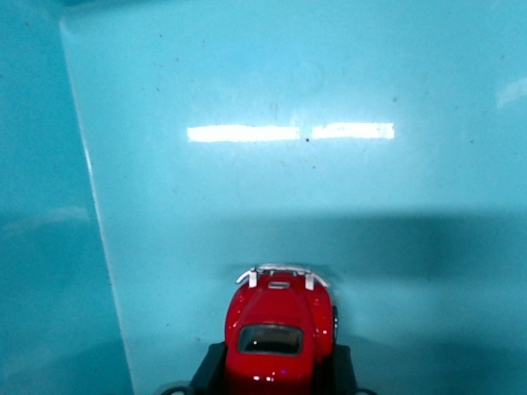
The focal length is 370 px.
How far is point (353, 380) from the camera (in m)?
0.129
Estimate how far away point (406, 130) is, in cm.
15.9
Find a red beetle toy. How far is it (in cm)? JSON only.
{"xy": [275, 357], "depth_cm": 12.9}
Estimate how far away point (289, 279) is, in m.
0.153
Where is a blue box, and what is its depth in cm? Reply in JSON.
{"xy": [323, 173], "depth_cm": 16.5}
